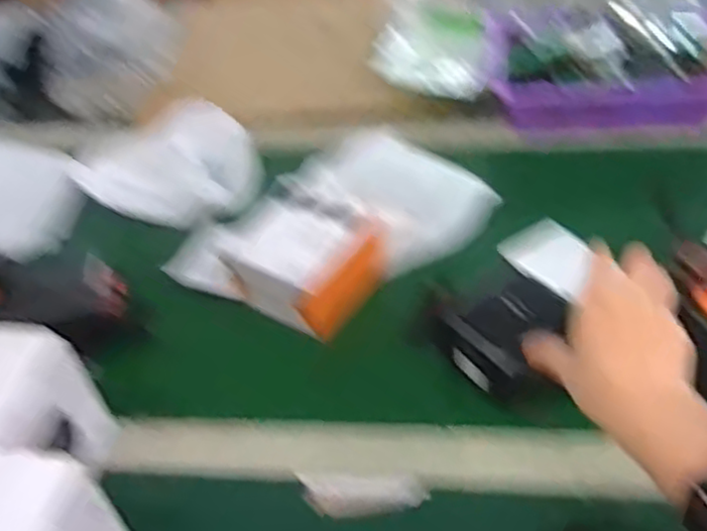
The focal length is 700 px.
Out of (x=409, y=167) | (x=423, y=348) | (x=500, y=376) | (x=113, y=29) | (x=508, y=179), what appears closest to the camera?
(x=500, y=376)

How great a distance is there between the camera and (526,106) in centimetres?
77.0

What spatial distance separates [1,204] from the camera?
2.622 ft

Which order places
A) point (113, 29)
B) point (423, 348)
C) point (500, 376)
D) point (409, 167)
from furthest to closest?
point (113, 29), point (409, 167), point (423, 348), point (500, 376)

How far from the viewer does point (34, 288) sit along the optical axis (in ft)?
2.065

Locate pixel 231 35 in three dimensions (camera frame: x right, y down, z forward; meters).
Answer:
(-0.219, -0.412, 1.265)

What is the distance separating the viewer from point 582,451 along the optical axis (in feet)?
1.621

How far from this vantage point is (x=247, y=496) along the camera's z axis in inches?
19.83

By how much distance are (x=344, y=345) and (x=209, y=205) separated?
20.8 centimetres

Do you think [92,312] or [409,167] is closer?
[92,312]

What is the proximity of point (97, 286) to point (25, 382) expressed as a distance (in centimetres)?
15.2

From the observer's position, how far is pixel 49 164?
2.694 ft

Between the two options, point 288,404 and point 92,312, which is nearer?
point 92,312

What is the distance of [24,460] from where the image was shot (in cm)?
40.5

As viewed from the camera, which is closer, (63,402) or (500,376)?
(63,402)

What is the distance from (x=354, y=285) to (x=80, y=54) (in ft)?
2.092

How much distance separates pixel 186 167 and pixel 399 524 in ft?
1.375

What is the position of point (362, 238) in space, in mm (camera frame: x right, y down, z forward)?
(8, -23, 613)

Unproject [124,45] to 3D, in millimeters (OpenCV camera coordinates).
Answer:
(-328, -315, 1017)

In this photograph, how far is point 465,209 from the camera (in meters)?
0.687

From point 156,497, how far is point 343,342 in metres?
0.310

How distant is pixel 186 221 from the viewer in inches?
29.22

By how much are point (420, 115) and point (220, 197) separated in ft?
0.910
